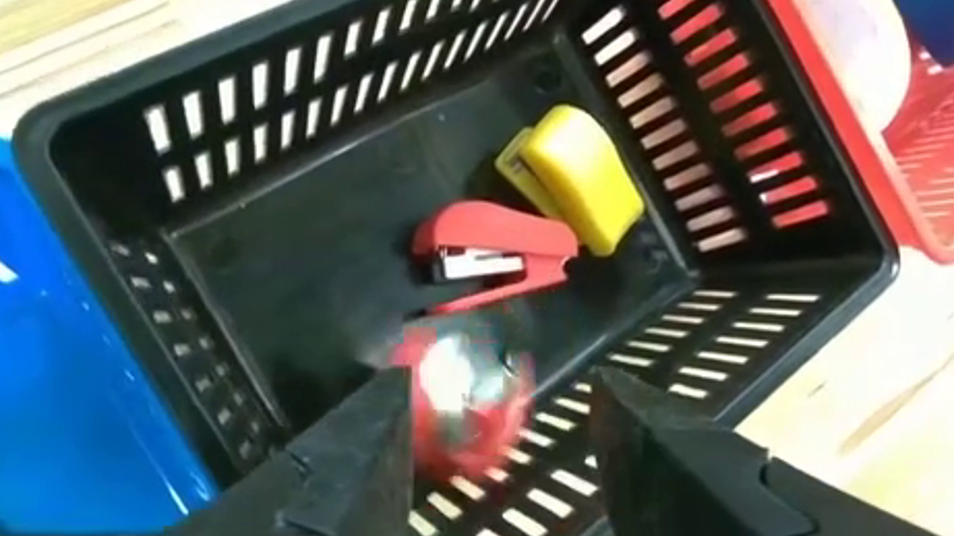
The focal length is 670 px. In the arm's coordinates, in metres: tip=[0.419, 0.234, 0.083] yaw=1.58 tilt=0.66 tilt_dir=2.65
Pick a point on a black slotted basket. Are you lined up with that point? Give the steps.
Black slotted basket: pixel (189, 183)
Spot straight below the gripper: (427, 417)
Error right in the picture ~ -0.053 m
Error up in the picture ~ 0.048 m
Picture right, in the arm's axes = (cos(yaw), sin(yaw)) = (cos(1.58), sin(1.58)) = (-0.009, 1.000)
Picture up, in the arm's axes = (-sin(yaw), cos(yaw)) = (-1.000, -0.009)
Move = error right * picture right + error up * picture up = -0.053 * (-0.009, 1.000) + 0.048 * (-1.000, -0.009) = (-0.048, -0.053) m
New position = tip + move = (0.419, 0.234) + (-0.048, -0.053) = (0.371, 0.181) m
Length of the move = sqrt((-0.048)**2 + (-0.053)**2) = 0.072 m
Lined up (within 0.02 m)? 0.072 >= 0.02, so no
